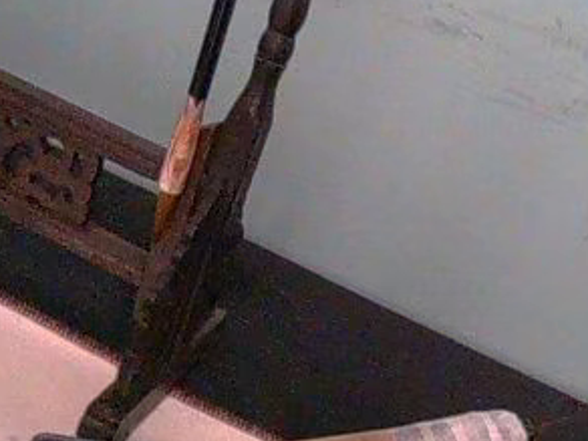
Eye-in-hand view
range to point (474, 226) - 44.7 centimeters
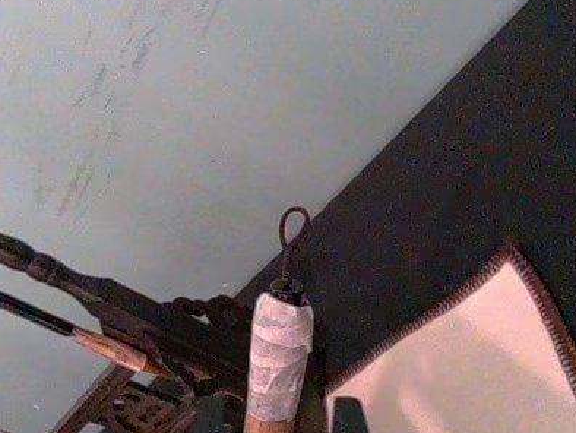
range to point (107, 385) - 30.7 centimeters
